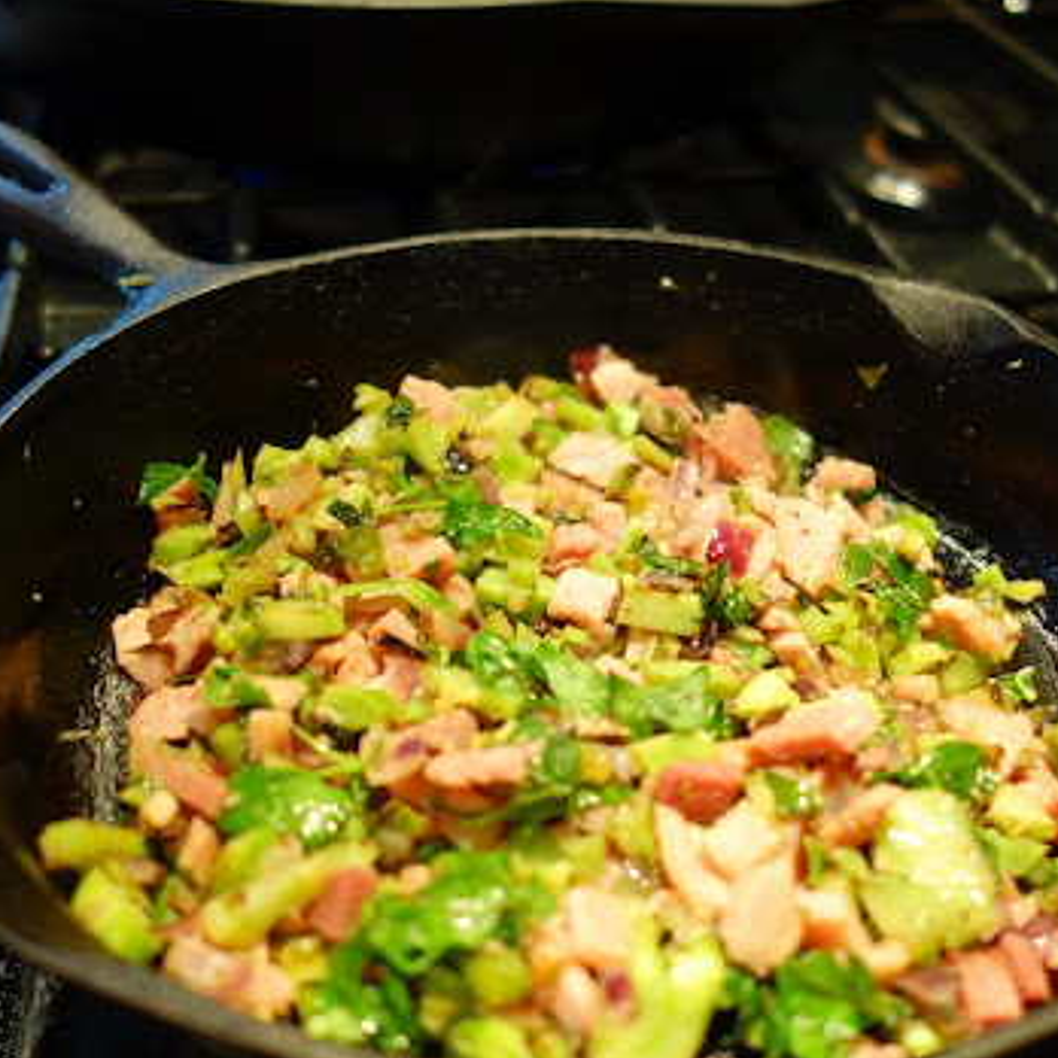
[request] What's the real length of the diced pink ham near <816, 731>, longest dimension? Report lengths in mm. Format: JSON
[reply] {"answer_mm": 24}
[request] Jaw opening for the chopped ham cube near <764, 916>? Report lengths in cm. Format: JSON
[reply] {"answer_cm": 1.3}
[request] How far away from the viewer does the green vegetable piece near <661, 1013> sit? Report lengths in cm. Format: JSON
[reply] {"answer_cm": 26.3}
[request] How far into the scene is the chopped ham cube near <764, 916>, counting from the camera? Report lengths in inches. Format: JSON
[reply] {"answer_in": 11.1}
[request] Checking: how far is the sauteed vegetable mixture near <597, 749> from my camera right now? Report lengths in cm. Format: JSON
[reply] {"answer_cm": 30.7}
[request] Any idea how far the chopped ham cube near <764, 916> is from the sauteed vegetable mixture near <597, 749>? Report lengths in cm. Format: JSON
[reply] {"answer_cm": 4.4}
